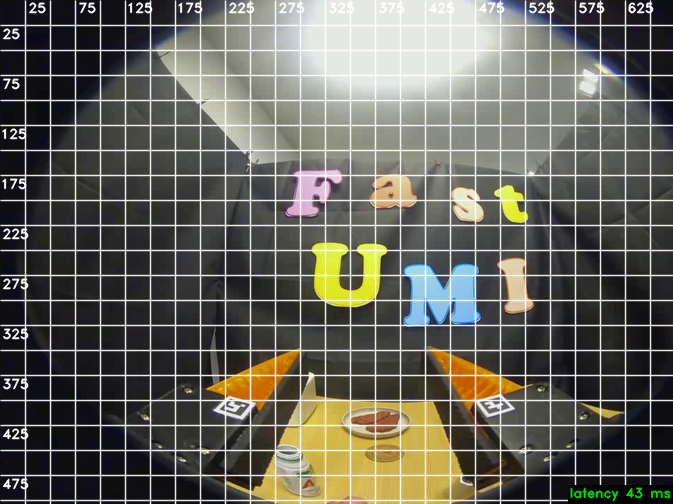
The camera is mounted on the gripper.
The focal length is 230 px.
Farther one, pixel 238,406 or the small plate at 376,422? small plate at 376,422
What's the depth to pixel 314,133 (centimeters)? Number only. 217.1
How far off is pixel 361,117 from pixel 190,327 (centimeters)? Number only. 230.3
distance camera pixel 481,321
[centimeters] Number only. 79.3
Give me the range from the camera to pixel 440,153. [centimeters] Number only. 207.9
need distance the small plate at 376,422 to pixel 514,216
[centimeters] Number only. 132.2
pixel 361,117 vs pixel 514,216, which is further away pixel 361,117
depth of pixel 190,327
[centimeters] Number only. 73.5
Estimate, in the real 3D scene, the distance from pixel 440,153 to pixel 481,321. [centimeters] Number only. 209.4
